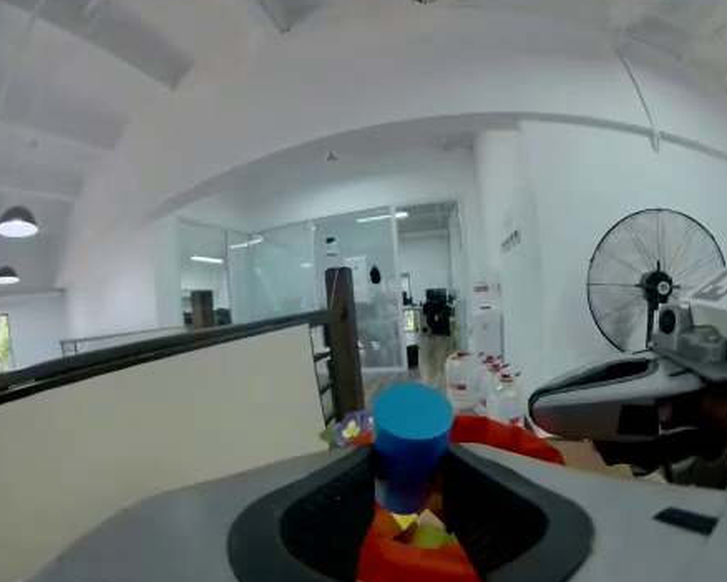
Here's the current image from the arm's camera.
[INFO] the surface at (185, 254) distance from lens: 319cm
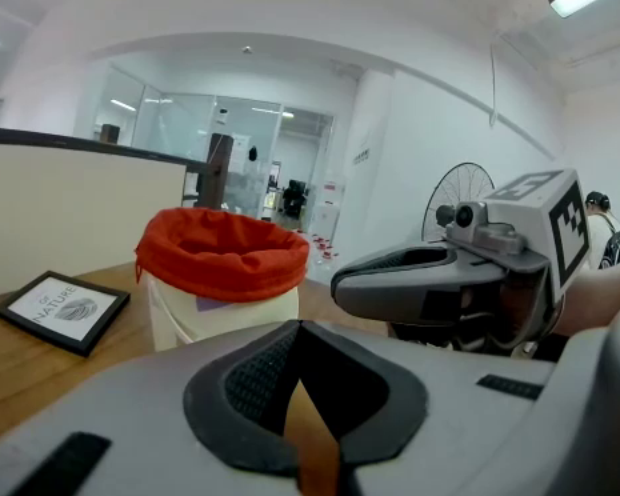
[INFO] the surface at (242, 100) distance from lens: 280cm
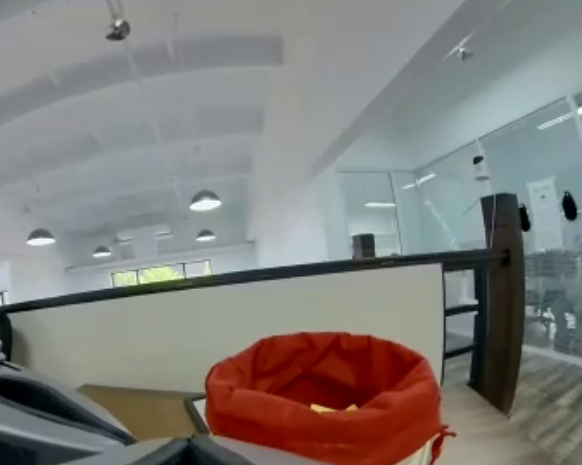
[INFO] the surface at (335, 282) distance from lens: 82cm
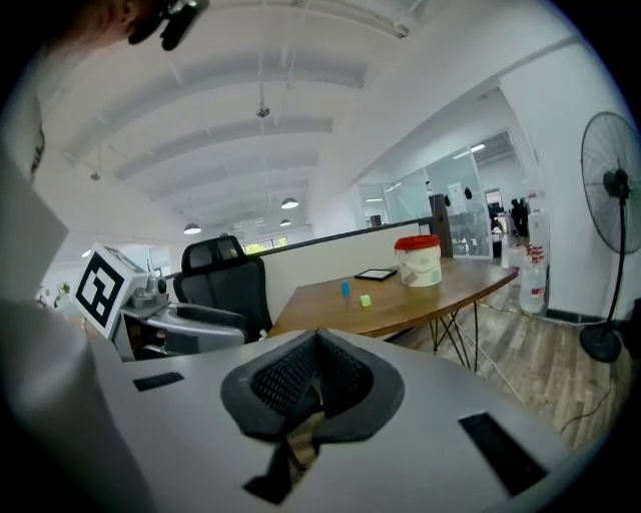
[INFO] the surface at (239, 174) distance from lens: 381cm
